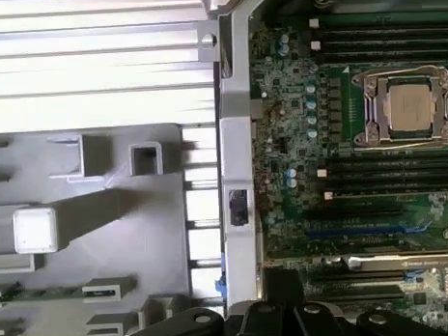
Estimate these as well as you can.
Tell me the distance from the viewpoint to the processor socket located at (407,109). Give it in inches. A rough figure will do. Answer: about 13 inches
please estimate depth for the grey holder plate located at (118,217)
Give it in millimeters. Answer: about 379 millimeters
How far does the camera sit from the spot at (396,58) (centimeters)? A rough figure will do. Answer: about 34 centimeters
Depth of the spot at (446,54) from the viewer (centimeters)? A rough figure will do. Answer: about 34 centimeters
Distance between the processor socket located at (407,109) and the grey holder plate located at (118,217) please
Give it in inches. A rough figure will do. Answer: about 12 inches
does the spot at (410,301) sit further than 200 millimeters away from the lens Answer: yes
